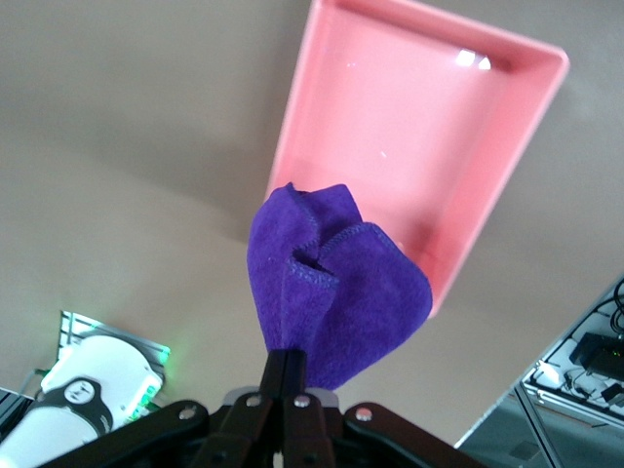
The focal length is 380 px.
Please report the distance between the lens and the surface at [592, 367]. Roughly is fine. 134 cm.
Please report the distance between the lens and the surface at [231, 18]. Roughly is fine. 44 cm.
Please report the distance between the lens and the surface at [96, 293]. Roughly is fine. 64 cm.
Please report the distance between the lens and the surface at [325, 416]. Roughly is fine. 12 cm.
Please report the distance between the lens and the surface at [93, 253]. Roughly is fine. 60 cm.
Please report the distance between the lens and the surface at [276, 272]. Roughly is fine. 17 cm.
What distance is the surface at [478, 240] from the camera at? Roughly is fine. 54 cm.
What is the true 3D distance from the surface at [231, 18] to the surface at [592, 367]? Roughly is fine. 159 cm.
